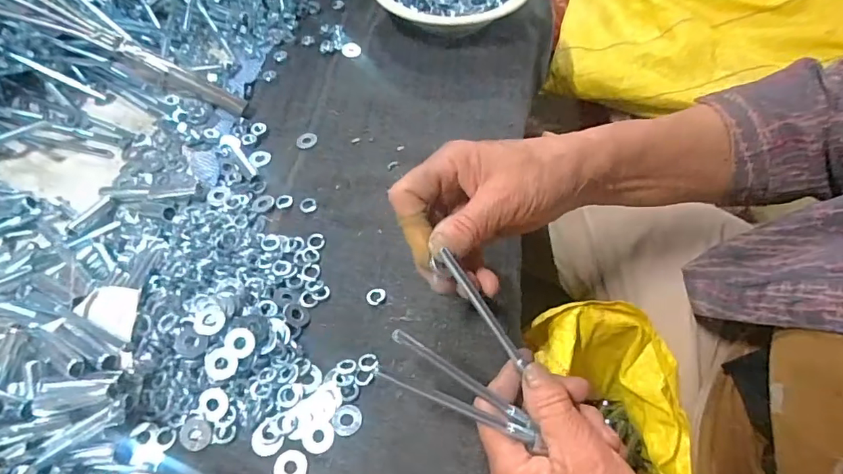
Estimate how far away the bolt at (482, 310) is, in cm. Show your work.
Edges: (438, 252), (527, 365)
Actual size ~ 8.3 cm
Size in the image = sqrt((527 - 438)**2 + (365 - 252)**2) = 144 px
Focal length ~ 490 px
Depth = focal length * actual size / size in the image = 490 * 8.3 / 144 = 28.2 cm
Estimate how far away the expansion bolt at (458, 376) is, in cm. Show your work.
Edges: (392, 331), (534, 428)
Actual size ~ 9.1 cm
Size in the image = sqrt((534 - 392)**2 + (428 - 331)**2) = 172 px
Depth = focal length * actual size / size in the image = 490 * 9.1 / 172 = 25.9 cm
